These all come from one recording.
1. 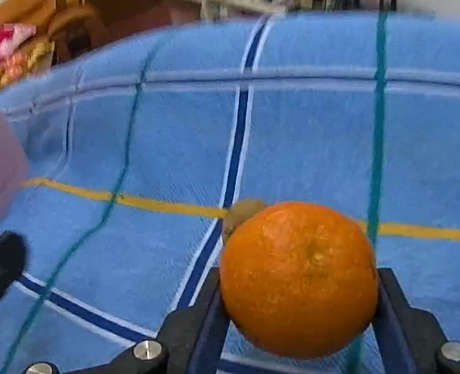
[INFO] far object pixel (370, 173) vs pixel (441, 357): pixel (370, 173)
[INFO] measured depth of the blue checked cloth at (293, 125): 210 mm
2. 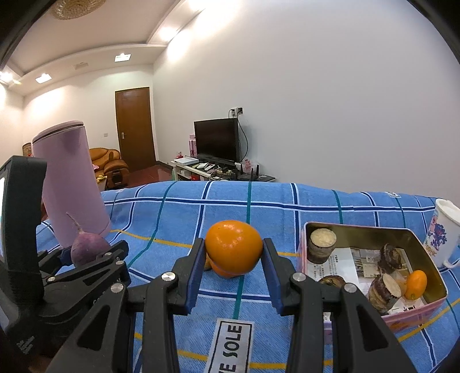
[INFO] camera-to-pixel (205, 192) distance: 318 mm
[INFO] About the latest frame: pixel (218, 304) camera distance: 168 mm
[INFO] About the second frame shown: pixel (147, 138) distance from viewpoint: 3918 mm
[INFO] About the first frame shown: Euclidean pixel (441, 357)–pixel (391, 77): 165 mm
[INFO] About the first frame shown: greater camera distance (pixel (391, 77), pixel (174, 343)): pixel (391, 77)
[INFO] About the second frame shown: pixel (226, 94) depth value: 1753 mm
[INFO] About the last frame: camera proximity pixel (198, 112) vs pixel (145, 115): pixel (198, 112)
